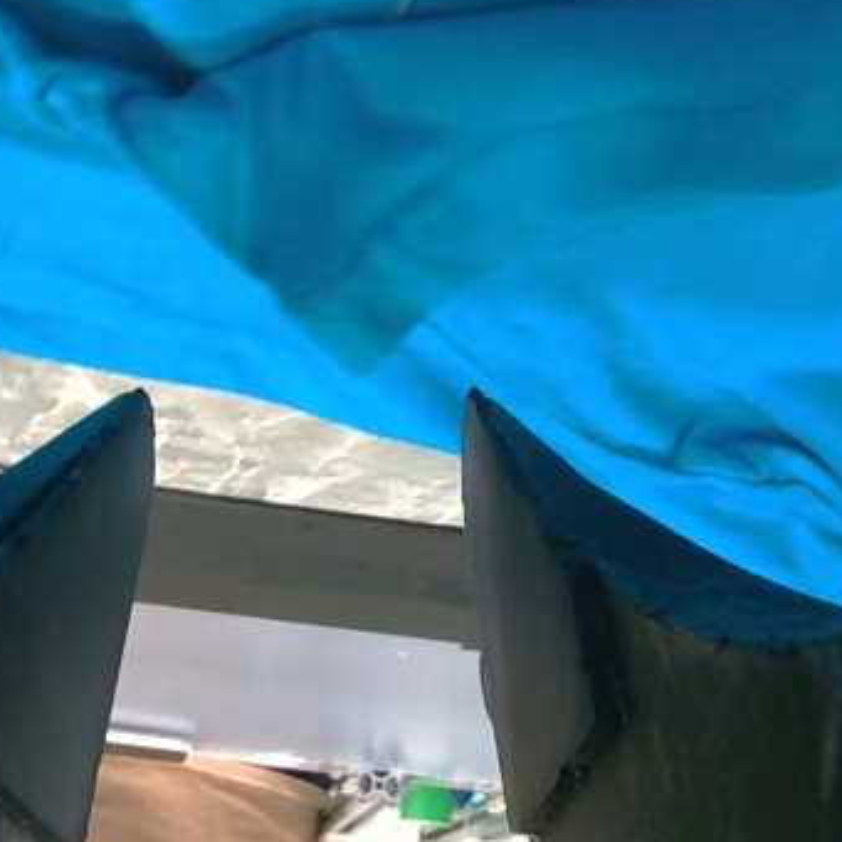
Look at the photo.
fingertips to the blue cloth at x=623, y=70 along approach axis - 4.0 centimeters.
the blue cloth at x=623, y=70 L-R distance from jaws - 4.8 centimeters right.
